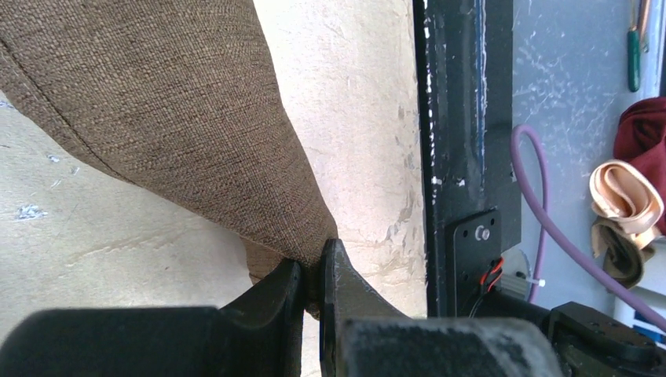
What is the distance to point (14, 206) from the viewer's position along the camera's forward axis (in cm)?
12.8

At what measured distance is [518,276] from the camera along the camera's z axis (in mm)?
353

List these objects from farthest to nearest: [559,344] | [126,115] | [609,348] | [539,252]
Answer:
1. [539,252]
2. [559,344]
3. [609,348]
4. [126,115]

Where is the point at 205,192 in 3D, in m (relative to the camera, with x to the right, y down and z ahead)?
(-0.044, 0.000, 0.111)

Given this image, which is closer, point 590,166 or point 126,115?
point 126,115

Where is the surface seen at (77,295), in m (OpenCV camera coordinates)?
(-0.111, 0.044, 0.142)

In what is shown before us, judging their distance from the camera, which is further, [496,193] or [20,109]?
[496,193]

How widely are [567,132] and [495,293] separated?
8.42 inches

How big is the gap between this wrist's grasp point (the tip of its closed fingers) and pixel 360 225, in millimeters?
84

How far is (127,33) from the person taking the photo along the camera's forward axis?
9.4cm

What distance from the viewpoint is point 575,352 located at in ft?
0.670

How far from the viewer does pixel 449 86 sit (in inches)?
10.28

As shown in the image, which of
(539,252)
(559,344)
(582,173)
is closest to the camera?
(559,344)

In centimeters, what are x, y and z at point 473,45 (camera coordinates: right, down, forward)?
(10.9, -11.8, 27.0)

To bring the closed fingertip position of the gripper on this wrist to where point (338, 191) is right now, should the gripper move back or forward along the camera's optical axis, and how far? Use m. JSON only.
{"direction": "forward", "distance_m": 0.068}

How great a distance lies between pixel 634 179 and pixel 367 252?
0.397 meters

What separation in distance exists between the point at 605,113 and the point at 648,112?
0.051 meters

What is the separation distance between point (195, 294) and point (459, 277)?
0.218 meters

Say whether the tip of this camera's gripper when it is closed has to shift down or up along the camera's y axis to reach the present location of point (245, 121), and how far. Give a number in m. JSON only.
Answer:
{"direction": "up", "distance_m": 0.048}

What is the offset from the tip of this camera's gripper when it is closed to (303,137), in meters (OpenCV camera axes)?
(-0.012, -0.056, 0.049)

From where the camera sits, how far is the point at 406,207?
0.253 m

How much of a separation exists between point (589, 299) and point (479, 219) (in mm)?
319

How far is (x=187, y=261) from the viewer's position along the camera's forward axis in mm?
167

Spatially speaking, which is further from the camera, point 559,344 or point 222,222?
point 559,344

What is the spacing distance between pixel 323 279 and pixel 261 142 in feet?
0.162

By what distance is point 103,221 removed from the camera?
14.5 centimetres

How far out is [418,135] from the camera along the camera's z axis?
0.832ft
